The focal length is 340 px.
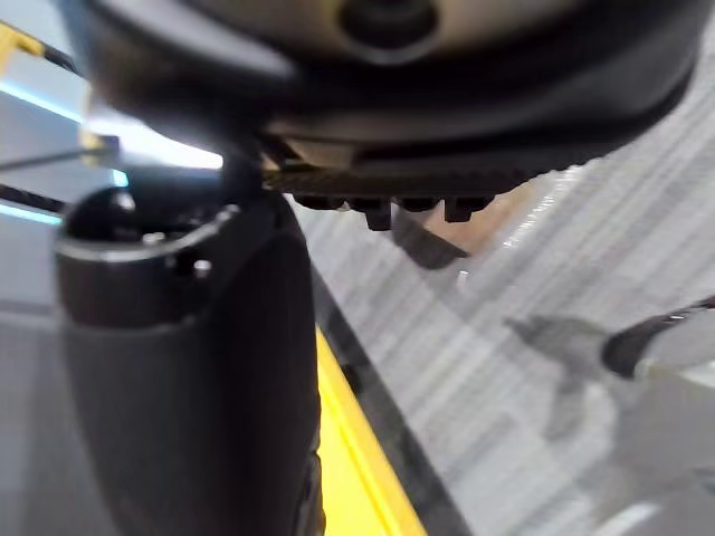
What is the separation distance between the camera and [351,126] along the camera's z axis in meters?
0.051

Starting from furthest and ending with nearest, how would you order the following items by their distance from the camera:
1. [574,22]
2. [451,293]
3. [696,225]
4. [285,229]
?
[451,293] → [696,225] → [285,229] → [574,22]

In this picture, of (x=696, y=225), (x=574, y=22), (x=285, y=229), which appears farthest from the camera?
(x=696, y=225)

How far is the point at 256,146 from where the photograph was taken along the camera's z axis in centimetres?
5.4

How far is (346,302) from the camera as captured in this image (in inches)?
33.36

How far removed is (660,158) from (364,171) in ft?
2.126

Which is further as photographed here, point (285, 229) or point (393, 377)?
point (393, 377)

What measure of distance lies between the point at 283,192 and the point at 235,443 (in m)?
0.048

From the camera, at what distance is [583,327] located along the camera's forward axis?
0.535 m

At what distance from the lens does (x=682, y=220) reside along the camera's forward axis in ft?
1.582

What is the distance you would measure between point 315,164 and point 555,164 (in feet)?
0.147

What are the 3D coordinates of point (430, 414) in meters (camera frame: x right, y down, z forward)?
(0.127, 0.274, 0.668)

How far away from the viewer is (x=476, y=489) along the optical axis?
23.46 inches

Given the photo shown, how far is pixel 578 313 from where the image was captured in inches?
21.35

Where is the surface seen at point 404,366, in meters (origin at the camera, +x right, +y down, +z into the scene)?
(0.082, 0.194, 0.719)

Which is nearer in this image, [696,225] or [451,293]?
[696,225]

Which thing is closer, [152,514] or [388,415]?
[152,514]

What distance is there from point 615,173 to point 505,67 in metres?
0.638

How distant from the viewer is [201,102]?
4.7cm

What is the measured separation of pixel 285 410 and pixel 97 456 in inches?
1.09

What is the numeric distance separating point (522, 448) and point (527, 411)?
0.199 feet

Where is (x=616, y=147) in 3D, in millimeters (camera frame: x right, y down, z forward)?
(46, -24, 62)

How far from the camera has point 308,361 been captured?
7.2cm
